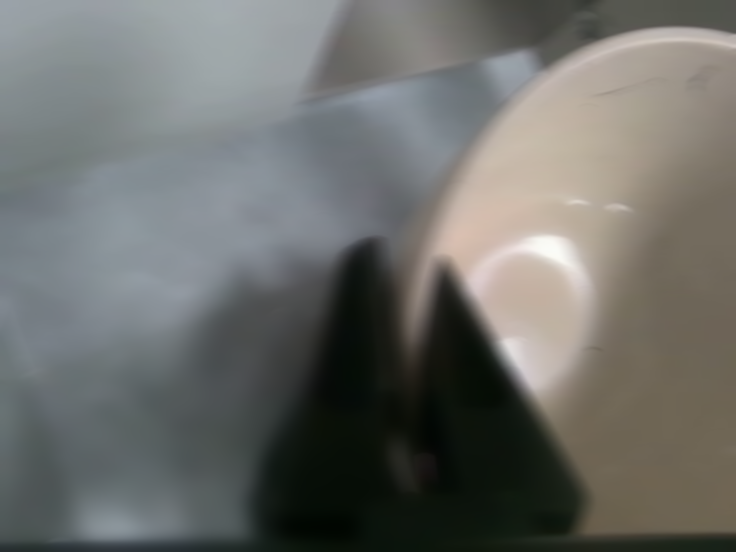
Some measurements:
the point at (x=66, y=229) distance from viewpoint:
66.0 cm.
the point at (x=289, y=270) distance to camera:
75.7 cm.
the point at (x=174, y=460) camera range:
69.9 cm.
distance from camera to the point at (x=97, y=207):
67.2 cm.
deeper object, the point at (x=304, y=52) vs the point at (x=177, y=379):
The point at (x=177, y=379).
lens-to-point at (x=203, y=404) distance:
71.3 cm.
